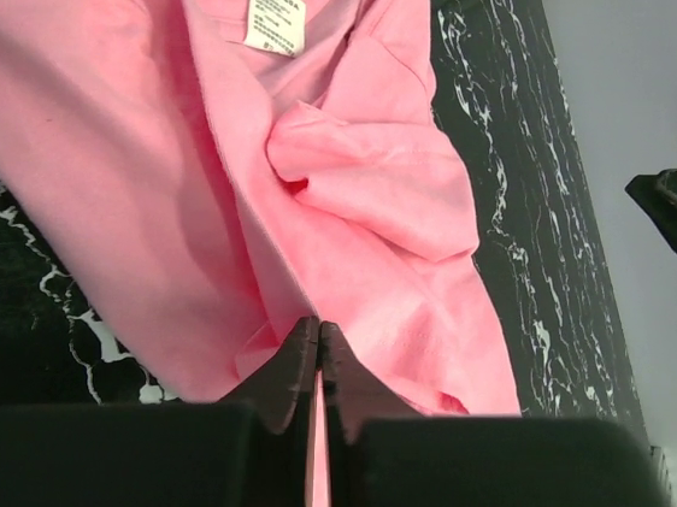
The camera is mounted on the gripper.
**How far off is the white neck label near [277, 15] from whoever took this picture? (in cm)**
21.3

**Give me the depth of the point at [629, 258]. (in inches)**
24.7

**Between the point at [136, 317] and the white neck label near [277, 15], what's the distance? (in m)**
0.149

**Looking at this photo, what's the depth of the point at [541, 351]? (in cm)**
41.2

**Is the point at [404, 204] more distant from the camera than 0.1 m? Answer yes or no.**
yes

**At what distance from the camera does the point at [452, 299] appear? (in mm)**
288

